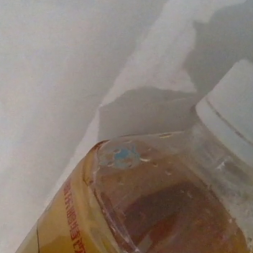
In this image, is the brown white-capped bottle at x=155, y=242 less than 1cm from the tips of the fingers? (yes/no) no
